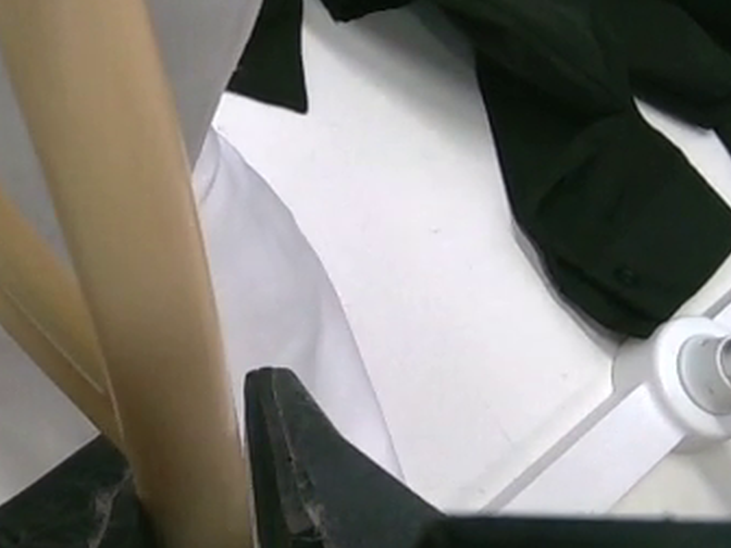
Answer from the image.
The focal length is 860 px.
What distance is the point at (460, 68) from the camera at? A rough figure will do. Say it as you would aloud.

Eighteen inches

What's the straight distance from the point at (172, 453) over to the point at (388, 396)? A rough figure will do. Say it as you would aloud.

Eleven inches

Could you tell me how far apart the point at (460, 68) and the point at (627, 457) really are? A rough figure will do. Say it as you would aloud.

Eight inches

Does the point at (172, 453) or the point at (577, 185) sit farther from the camera?

The point at (577, 185)

i need the depth for the point at (579, 85)
A rough figure will do. Say it as you would aloud.

Sixteen inches

How far into the scene is the point at (434, 366), counting from the camera? A rough figure will do. Say it as you would aloud.

Fifteen inches

How far does the point at (434, 366) sit from the point at (579, 85)? A rough figure will do. Say it as you would aloud.

Six inches

What's the z-distance of the point at (627, 457) from the camera? A rough figure will do. Say it as you would aloud.

Fifteen inches

